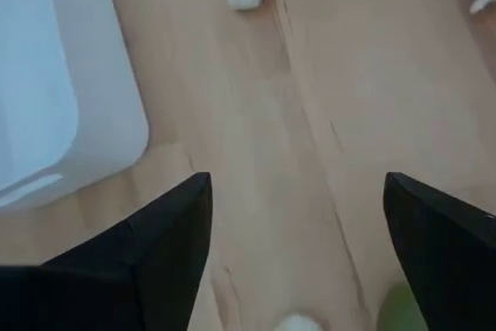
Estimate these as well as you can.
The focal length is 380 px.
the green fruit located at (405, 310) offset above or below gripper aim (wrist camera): Down by 9.8 cm.
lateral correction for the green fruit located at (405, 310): Right by 5.8 cm.
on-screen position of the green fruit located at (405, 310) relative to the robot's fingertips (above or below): Below.
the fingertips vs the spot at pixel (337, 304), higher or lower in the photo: Higher.
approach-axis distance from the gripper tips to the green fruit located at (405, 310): 4.8 cm.
